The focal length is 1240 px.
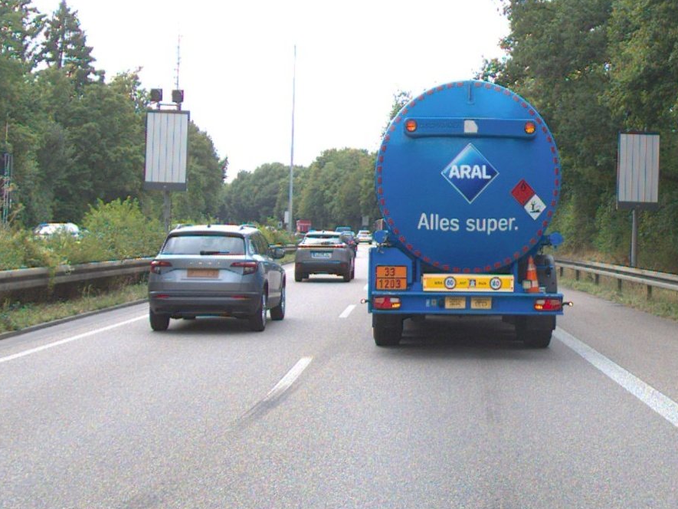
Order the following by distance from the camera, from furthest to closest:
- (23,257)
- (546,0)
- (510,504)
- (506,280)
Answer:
1. (546,0)
2. (23,257)
3. (506,280)
4. (510,504)

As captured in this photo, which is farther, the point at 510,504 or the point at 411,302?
the point at 411,302

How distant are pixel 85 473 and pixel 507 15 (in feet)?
132

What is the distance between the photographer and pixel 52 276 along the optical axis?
2252 centimetres

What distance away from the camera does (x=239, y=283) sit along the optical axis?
59.3 feet

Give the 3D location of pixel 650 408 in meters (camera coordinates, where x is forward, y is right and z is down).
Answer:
(10.64, 2.72, 1.29)

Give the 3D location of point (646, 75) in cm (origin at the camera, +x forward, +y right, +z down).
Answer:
(2598, 658, -366)

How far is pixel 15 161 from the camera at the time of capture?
73515mm

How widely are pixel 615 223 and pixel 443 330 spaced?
36317mm

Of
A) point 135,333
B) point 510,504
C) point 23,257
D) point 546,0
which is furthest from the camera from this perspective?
point 546,0

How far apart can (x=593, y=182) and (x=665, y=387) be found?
1818 inches

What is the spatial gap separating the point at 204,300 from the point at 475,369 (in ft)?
17.1

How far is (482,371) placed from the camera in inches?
559

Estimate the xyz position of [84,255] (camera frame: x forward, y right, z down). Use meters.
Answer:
(24.41, -4.86, 0.02)

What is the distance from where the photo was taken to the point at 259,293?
18.9 metres

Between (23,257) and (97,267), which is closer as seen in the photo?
(23,257)

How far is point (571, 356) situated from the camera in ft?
50.8

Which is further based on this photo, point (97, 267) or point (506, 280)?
point (97, 267)

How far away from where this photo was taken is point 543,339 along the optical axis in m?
16.1

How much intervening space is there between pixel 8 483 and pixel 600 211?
53.4 meters

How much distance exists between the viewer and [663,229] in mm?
40956

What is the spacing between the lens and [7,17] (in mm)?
66125

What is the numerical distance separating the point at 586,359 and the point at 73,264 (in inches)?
474
